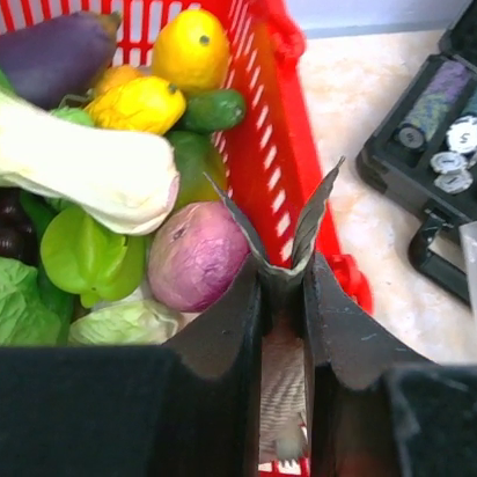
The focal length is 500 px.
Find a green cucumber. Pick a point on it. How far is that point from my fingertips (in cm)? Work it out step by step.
Where the fingertips would meet: pixel (287, 264), depth ≈ 14.9 cm
Green cucumber: pixel (211, 110), depth ≈ 35.3 cm
Ahead = object depth - fingertip depth = 35.3 - 14.9 = 20.4 cm
Right of the fingertips ≈ -5.3 cm
Down from the fingertips ≈ -8.2 cm
Straight-line distance = sqrt(ahead^2 + right^2 + down^2) = sqrt(20.4^2 + (-5.3)^2 + (-8.2)^2) = 22.6 cm
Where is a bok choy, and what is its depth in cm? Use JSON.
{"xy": [20, 141], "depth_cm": 27.0}
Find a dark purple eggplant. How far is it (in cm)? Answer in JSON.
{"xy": [49, 54], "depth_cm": 35.0}
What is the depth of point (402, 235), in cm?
54.9
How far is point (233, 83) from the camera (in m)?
0.380
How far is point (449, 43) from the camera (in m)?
0.638
